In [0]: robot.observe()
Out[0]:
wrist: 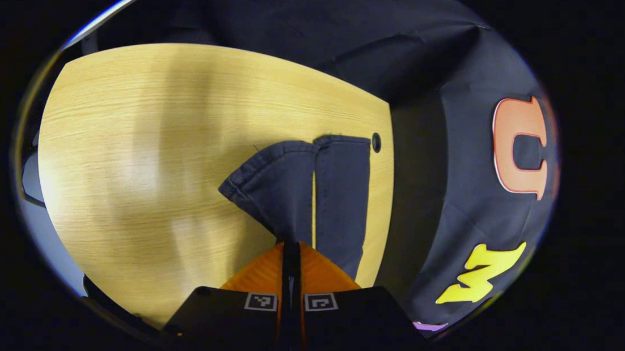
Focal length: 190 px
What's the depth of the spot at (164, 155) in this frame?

Approximately 14.3 centimeters

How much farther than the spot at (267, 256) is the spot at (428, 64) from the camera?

Approximately 25.6 centimeters

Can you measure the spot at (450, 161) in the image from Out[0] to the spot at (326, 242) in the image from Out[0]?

Approximately 43.6 centimeters

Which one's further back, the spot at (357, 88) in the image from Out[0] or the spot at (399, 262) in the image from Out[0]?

The spot at (399, 262) in the image from Out[0]

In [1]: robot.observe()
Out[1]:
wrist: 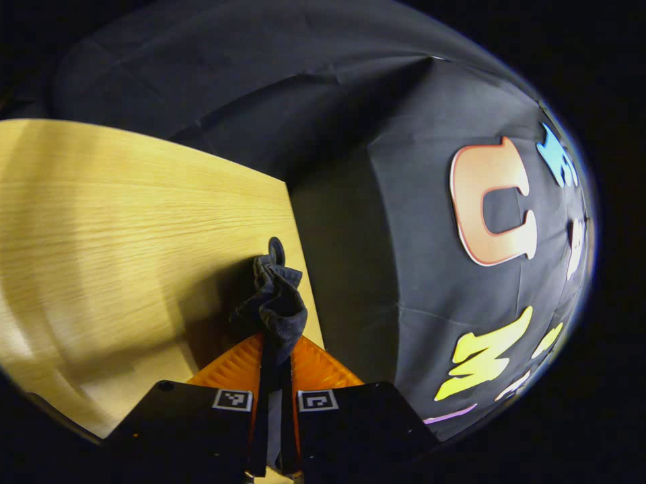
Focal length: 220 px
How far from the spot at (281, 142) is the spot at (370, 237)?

Approximately 27.0 centimeters

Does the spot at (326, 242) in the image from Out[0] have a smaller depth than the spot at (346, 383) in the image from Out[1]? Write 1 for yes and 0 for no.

0

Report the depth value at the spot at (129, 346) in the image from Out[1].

Approximately 7.0 centimeters

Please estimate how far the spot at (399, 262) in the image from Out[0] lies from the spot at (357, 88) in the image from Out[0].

Approximately 70.8 centimeters

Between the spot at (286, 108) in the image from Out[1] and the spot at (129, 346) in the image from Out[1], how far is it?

Approximately 47.0 centimeters

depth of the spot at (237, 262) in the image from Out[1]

Approximately 20.3 centimeters

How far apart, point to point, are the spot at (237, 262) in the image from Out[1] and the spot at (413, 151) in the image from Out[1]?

Approximately 35.8 centimeters

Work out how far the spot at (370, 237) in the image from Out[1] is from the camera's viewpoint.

Approximately 37.6 centimeters

